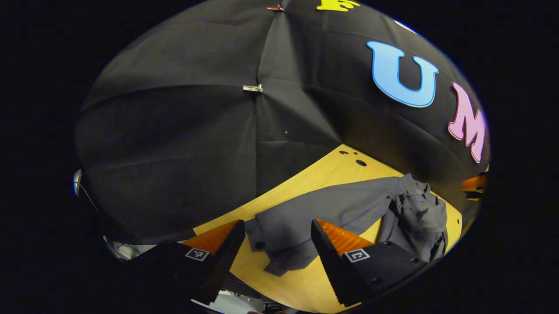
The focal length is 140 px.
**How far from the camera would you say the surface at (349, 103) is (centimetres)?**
52.1

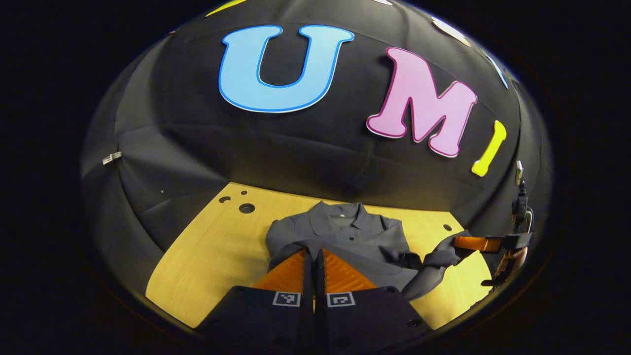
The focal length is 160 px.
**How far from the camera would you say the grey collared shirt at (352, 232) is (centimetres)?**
45.0

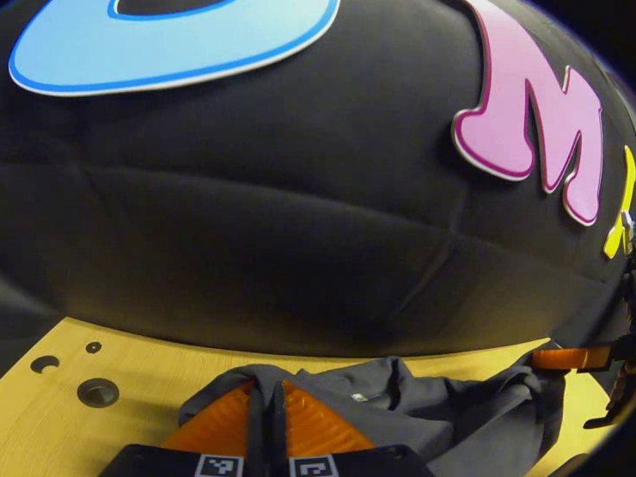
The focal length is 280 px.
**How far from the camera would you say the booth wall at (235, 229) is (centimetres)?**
20.5

